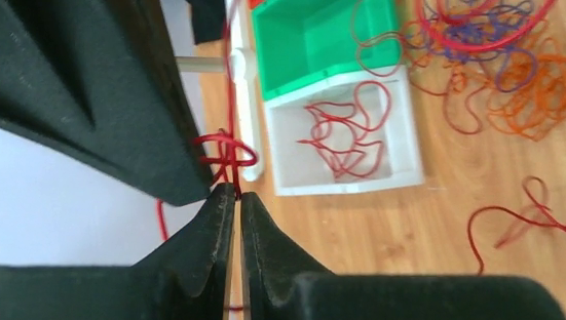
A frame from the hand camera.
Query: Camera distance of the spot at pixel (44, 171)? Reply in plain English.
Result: The spot at pixel (44, 171) lies at roughly 70 cm from the camera.
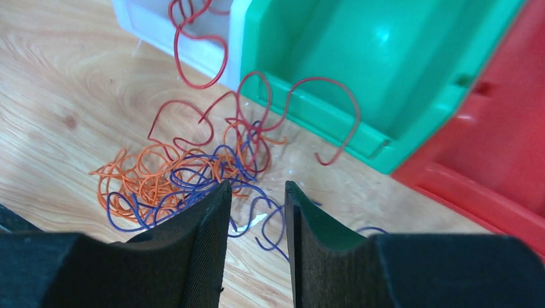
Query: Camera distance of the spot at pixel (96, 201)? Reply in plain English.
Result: The spot at pixel (96, 201) lies at roughly 27 cm from the camera.
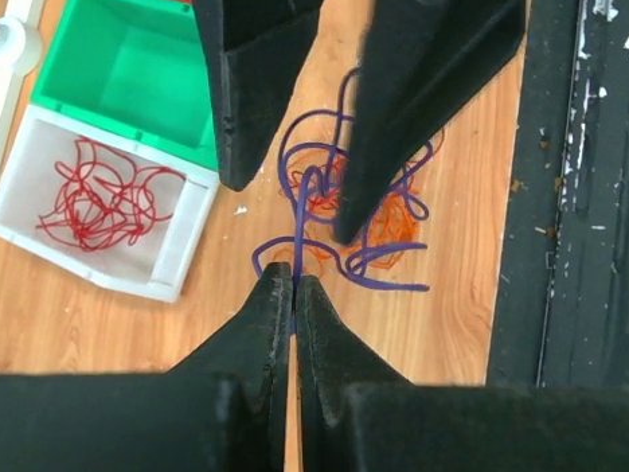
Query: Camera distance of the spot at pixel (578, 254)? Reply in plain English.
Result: The spot at pixel (578, 254) lies at roughly 44 cm from the camera.
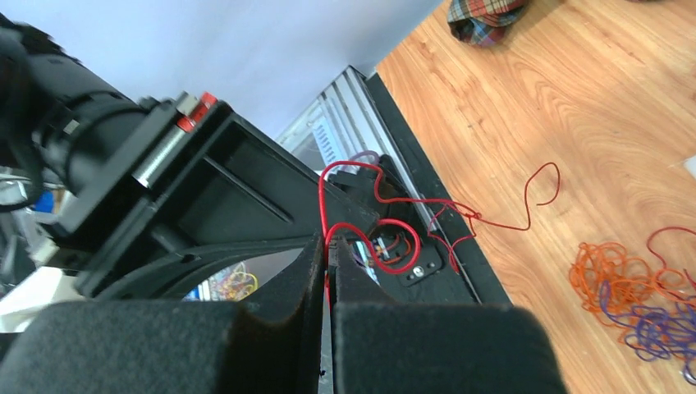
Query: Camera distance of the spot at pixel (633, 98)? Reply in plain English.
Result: The spot at pixel (633, 98) lies at roughly 37 cm from the camera.
